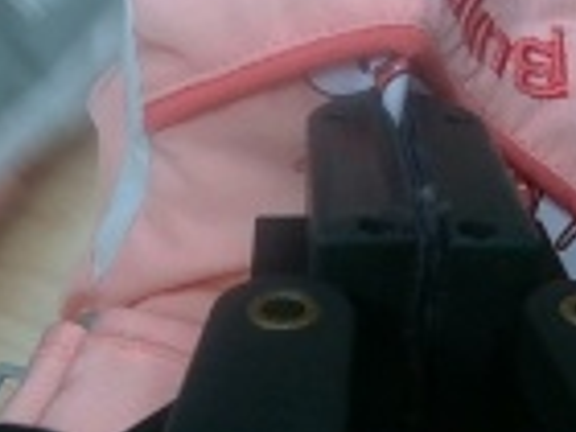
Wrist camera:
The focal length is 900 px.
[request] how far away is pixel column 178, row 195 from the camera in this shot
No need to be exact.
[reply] 13 cm
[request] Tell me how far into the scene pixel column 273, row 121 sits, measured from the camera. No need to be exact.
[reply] 13 cm
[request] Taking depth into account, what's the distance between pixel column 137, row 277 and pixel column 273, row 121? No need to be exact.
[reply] 3 cm
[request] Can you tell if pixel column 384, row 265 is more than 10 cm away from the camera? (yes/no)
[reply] no
